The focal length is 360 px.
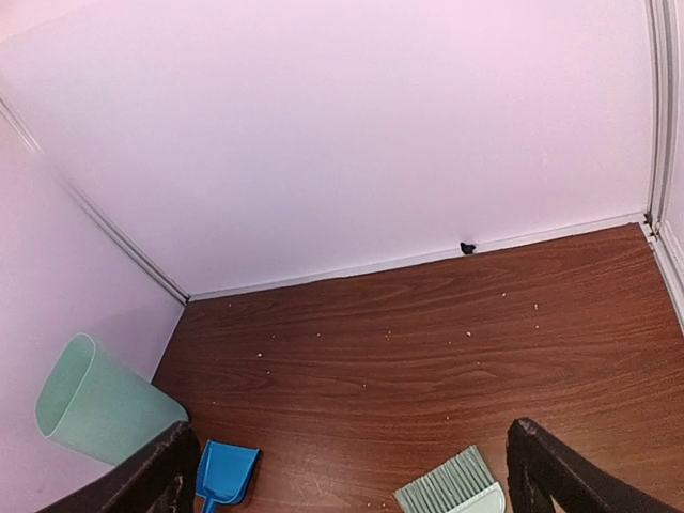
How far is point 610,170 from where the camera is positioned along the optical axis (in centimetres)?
47.1

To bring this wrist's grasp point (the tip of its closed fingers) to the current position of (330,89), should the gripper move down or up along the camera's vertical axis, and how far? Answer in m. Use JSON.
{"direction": "up", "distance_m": 0.294}

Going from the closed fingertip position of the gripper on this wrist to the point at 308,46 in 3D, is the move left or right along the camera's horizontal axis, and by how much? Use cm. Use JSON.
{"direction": "left", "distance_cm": 5.6}

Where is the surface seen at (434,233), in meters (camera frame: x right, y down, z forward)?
(0.161, -0.038, 0.655)

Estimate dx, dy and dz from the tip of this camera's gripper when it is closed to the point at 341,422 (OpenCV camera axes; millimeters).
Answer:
(-10, 206, 429)

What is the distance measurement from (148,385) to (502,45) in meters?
0.825

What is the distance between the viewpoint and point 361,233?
692 mm

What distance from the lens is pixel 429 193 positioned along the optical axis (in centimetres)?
59.4

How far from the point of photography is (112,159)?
666 millimetres

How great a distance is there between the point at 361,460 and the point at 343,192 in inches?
17.13

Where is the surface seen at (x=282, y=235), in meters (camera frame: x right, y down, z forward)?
(-0.133, -0.038, 0.739)

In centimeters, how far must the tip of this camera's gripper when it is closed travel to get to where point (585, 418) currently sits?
42.6

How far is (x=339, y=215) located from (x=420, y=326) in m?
0.249

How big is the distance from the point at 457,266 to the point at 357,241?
20.1 cm

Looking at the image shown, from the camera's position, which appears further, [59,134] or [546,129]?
[59,134]

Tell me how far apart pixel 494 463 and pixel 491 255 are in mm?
350

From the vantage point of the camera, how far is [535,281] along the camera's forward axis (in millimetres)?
526

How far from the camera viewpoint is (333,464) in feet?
1.561

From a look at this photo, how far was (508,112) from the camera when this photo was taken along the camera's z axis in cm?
45.6

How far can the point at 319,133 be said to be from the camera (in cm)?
54.8

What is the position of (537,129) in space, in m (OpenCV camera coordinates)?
(0.279, -0.183, 0.463)

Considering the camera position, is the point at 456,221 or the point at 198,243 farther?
the point at 198,243

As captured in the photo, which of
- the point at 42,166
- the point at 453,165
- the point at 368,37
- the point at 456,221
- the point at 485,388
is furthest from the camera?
the point at 42,166

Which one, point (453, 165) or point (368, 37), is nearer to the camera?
point (368, 37)

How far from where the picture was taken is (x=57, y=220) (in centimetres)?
70.0

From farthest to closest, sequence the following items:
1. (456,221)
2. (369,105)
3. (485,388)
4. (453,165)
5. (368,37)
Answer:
(456,221) > (453,165) > (369,105) > (485,388) > (368,37)

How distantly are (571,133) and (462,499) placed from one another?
527mm
